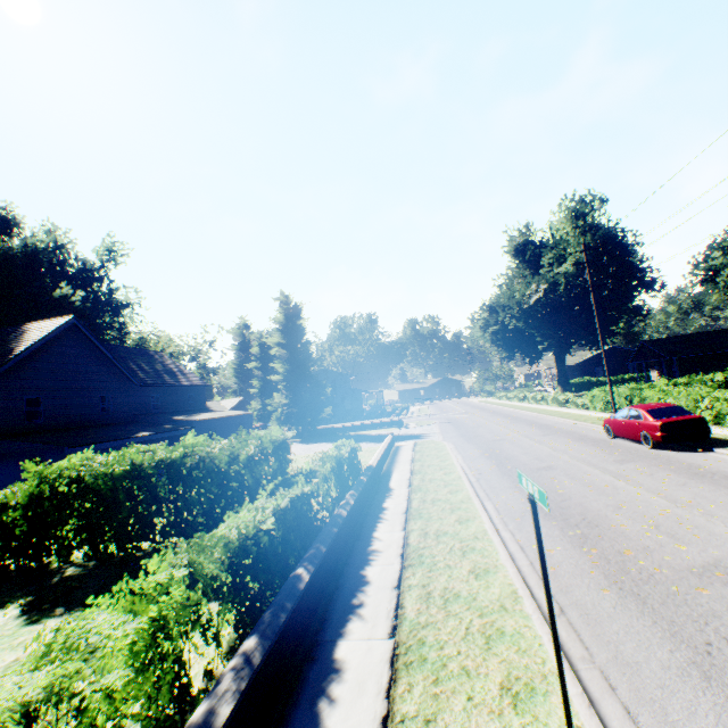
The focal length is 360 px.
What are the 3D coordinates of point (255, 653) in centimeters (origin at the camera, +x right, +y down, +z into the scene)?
(-123, 327, 411)

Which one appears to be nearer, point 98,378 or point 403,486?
point 403,486

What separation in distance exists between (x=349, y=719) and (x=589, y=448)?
1587cm

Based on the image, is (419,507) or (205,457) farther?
(419,507)

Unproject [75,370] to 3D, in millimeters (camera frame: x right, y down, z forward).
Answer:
(-19211, 417, 24250)

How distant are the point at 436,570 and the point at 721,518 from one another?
20.8ft

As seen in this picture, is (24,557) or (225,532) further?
(24,557)

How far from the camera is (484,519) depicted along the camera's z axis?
9.16 meters

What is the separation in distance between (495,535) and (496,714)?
4.65 m

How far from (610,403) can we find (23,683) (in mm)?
30804

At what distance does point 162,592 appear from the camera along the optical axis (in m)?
3.88

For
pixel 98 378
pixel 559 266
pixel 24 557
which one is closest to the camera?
pixel 24 557

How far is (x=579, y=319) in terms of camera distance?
38.9 metres

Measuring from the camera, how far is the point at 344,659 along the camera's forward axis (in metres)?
4.86

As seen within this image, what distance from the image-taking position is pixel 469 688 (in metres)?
4.12

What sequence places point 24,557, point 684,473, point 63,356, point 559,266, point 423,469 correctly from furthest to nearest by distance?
point 559,266 → point 63,356 → point 423,469 → point 684,473 → point 24,557

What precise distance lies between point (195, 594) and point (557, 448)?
55.6ft

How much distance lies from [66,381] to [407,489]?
23.6 metres

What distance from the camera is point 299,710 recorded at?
13.6ft

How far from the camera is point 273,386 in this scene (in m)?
55.9

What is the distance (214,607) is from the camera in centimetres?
678

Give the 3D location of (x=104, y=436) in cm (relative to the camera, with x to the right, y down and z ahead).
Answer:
(-1510, 420, 2114)

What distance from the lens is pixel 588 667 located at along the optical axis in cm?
436
